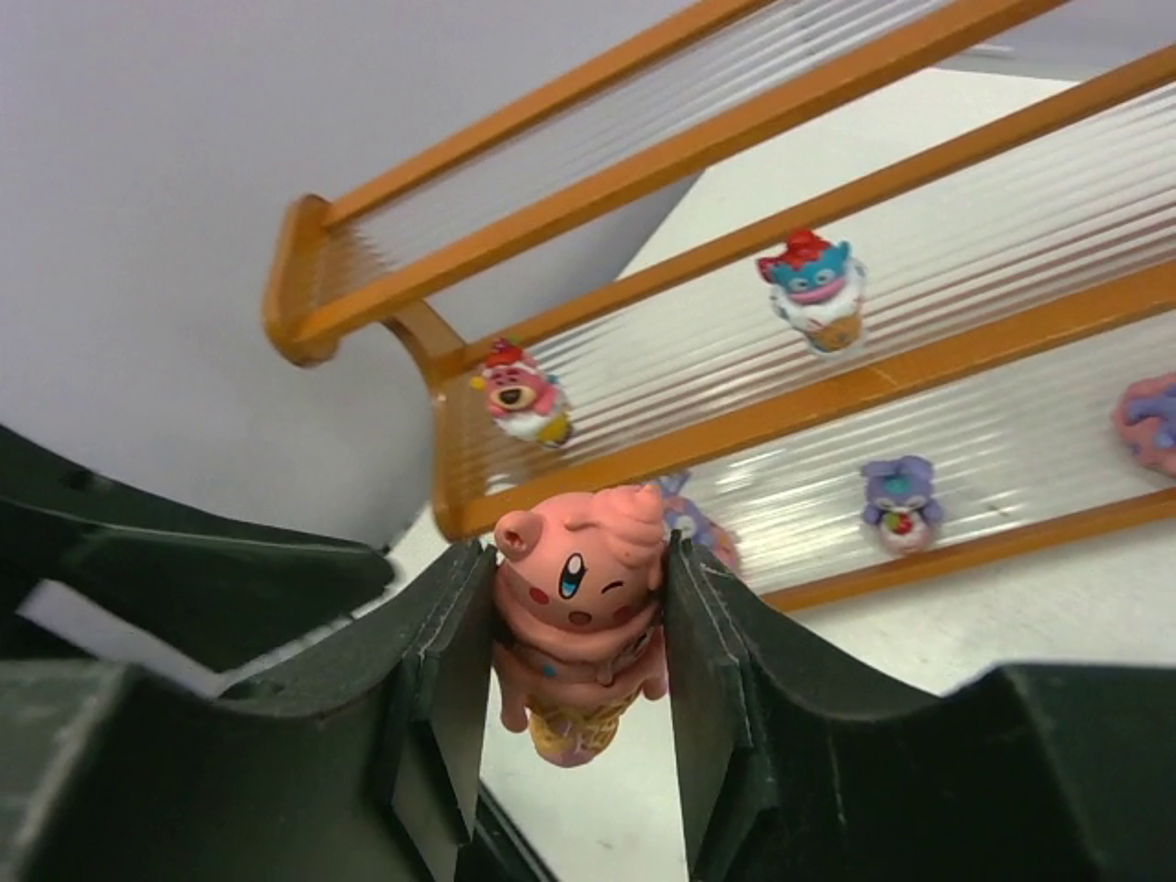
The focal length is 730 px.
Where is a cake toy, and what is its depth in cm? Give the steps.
Position in the image: (818, 280)
Endpoints: (782, 317), (860, 265)
Size in pixels = √((860 − 782)² + (317 − 265)²) = 94 px
Real size ≈ 4.0 cm
Distance = focal length × real size / size in pixels = 730 × 4.0 / 94 = 31.1 cm
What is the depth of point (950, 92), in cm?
62.1
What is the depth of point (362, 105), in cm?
51.1
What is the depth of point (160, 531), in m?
0.168
